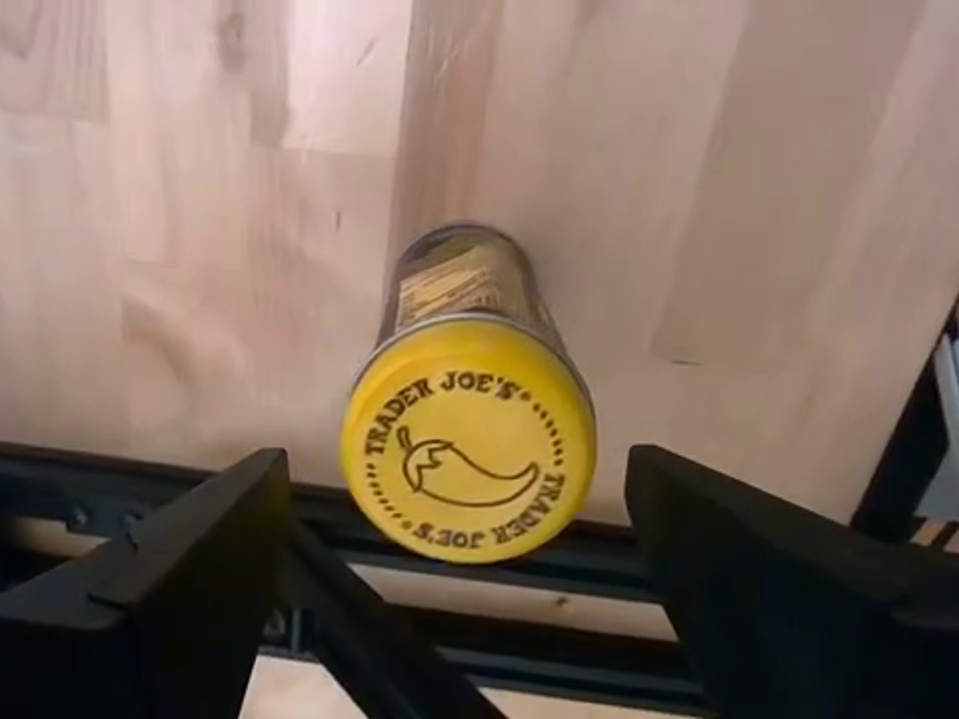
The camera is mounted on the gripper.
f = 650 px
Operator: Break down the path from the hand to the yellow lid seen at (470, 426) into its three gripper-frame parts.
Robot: right 0.5 centimetres, up 0.4 centimetres, forward 1.2 centimetres
